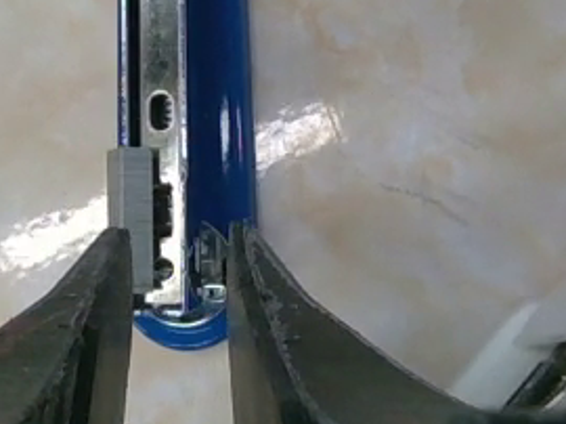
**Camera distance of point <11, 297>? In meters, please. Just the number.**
0.230

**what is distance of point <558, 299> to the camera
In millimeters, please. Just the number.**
211

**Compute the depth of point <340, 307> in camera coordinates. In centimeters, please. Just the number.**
21.8

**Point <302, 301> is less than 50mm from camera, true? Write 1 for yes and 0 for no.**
0

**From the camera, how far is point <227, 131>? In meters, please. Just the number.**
0.207

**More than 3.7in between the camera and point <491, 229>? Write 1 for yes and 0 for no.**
1

